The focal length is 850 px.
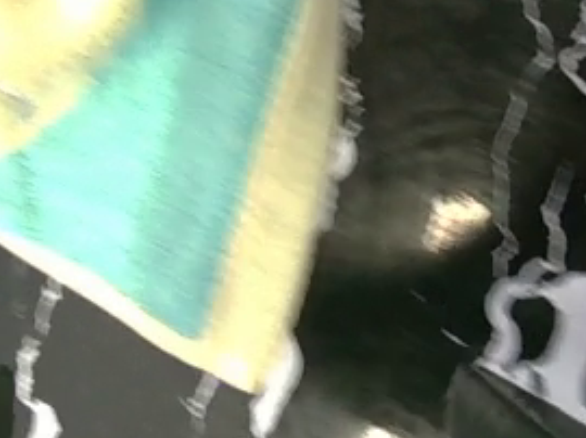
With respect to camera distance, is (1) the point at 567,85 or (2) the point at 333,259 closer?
(1) the point at 567,85

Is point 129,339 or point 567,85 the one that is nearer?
point 567,85

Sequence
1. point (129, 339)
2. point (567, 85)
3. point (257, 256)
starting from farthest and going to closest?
point (129, 339)
point (257, 256)
point (567, 85)

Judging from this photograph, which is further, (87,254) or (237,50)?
(87,254)

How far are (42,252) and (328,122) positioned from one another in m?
0.077

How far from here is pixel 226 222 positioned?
16.9cm

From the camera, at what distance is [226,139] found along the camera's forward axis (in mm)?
165

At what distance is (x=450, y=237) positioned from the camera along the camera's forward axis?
0.160m

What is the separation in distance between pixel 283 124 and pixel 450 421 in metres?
0.062

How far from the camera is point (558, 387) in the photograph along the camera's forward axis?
0.153 metres

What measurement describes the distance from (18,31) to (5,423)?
72 millimetres

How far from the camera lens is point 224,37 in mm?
158

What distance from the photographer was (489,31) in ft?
0.506

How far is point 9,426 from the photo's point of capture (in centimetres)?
14.3

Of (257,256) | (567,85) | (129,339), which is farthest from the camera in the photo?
(129,339)

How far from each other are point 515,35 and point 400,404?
0.072m

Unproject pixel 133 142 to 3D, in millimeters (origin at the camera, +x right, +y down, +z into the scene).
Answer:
(-33, -16, 174)

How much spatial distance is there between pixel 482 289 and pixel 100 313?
0.091 metres

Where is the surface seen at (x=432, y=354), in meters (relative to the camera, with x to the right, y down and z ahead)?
(0.027, 0.026, 0.163)

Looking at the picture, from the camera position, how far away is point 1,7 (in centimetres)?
15.4

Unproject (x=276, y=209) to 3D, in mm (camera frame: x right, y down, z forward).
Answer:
(-3, -2, 167)

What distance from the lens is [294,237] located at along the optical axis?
0.556ft

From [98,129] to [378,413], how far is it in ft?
0.268
